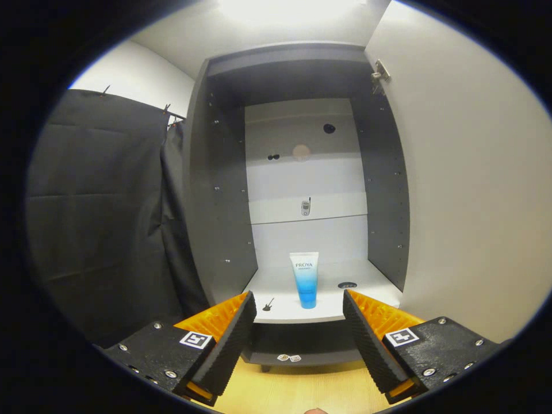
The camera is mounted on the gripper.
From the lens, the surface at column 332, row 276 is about 412 mm away.
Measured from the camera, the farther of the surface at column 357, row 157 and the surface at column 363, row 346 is the surface at column 357, row 157.
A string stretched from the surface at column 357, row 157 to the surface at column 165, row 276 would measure 1018 mm.
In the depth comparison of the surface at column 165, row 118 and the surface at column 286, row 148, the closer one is the surface at column 286, row 148.
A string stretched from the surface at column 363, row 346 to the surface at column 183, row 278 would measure 986 mm.
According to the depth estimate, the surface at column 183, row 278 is 831 mm from the camera.
